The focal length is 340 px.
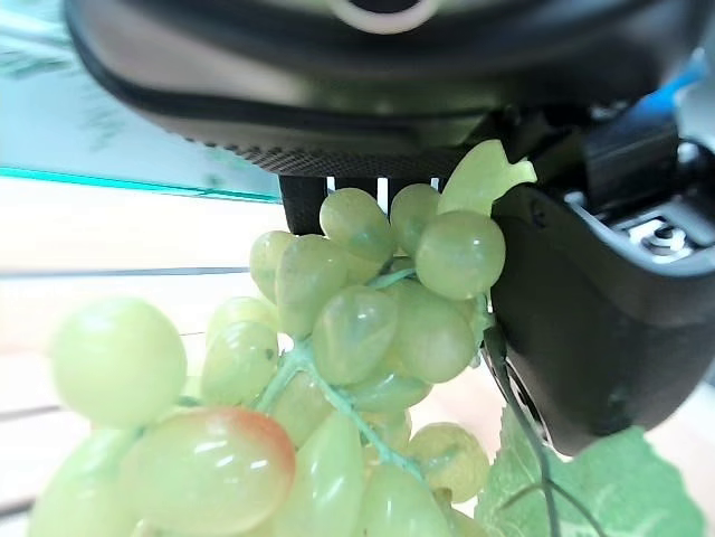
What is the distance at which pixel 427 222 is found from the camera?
89 mm

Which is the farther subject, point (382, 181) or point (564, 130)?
point (382, 181)

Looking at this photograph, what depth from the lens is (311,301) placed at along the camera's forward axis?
0.076 metres

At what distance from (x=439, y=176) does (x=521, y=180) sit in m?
0.020

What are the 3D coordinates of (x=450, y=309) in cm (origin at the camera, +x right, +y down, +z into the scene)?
(1.7, 0.7, 8.0)

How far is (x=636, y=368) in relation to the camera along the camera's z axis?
0.205 ft

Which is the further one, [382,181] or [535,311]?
[382,181]

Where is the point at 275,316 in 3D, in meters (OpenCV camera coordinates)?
(-0.025, 0.009, 0.084)

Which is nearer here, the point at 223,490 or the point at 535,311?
the point at 223,490

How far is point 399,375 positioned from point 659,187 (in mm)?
63

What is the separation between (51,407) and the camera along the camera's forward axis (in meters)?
0.209

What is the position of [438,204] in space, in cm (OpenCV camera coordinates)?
(1.6, -2.0, 8.8)

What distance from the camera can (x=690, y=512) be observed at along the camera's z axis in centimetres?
6.1

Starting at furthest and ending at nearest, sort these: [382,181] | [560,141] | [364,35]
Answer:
[382,181], [560,141], [364,35]

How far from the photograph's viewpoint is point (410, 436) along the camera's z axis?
8.6cm

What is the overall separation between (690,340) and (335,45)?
74 millimetres

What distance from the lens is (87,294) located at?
26.3 cm

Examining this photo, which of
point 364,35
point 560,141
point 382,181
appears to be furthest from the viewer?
point 382,181

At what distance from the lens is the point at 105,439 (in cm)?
6.1

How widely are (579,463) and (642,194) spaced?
5.4 cm

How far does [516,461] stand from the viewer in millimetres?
83

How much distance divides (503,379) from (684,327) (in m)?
0.040
